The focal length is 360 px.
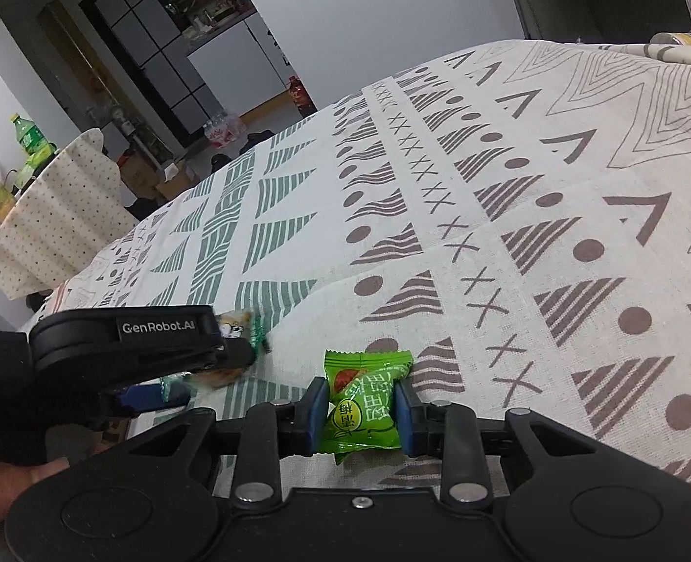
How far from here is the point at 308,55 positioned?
1.17 meters

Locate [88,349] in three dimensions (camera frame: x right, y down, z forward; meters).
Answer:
(-0.095, 0.024, 0.108)

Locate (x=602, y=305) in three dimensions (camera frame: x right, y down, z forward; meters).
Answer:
(0.114, 0.009, 0.133)

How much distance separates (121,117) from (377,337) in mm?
3286

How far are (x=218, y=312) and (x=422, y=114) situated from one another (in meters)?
0.26

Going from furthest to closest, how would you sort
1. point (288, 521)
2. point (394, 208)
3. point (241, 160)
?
point (241, 160) → point (394, 208) → point (288, 521)

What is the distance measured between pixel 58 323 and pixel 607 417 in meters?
0.21

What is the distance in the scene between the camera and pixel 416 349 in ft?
0.57

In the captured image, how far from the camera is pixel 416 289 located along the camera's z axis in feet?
0.65

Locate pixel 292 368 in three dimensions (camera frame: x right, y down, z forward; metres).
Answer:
(-0.030, 0.049, 0.201)

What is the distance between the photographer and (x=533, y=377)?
0.13m

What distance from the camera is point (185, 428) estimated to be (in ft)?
0.26

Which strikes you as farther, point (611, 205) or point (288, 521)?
point (611, 205)

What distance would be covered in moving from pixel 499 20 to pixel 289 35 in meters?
0.80

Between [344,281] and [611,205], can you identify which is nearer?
[611,205]

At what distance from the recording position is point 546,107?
0.24m

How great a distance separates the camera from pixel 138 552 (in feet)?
0.12

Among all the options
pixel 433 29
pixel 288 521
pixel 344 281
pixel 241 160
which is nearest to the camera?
pixel 288 521

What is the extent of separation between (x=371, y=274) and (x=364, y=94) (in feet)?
1.06

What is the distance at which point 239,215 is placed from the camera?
1.244 ft

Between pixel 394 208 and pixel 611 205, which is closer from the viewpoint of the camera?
pixel 611 205

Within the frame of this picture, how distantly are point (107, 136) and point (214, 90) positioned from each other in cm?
100.3

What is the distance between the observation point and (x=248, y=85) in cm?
227.8
